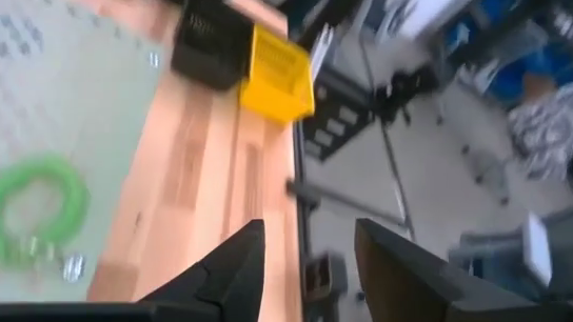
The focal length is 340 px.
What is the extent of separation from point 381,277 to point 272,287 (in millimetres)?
320

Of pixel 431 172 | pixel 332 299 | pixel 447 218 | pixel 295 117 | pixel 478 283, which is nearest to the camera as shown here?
pixel 478 283

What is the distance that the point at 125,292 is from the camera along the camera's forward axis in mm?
292

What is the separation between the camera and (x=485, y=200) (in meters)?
3.278

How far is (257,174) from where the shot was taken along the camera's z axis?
1.532 ft

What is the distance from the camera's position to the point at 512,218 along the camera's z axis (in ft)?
11.242

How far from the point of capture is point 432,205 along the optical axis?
2598 mm

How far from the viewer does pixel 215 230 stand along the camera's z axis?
14.95 inches

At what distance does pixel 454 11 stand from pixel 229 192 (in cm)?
434.3

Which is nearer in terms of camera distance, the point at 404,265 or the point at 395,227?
the point at 404,265

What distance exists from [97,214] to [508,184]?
4.233m

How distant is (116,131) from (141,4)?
0.395 m

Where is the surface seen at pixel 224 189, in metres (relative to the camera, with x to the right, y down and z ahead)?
(-0.076, 0.036, 0.420)

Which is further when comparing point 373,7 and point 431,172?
point 431,172

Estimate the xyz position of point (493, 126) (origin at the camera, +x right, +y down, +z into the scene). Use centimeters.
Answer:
(261.1, -43.0, 433.3)

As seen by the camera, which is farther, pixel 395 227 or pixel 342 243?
pixel 395 227

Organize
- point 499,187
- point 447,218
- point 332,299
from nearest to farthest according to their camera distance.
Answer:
point 332,299
point 447,218
point 499,187

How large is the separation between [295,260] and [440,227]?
2.374m

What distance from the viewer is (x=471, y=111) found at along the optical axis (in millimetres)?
4367

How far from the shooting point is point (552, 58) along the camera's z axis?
400.9 cm

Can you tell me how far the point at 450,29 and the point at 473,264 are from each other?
11.033 feet

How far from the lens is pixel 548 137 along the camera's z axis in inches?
118.07

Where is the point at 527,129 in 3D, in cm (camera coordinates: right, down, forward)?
(218.7, -28.1, 311.5)
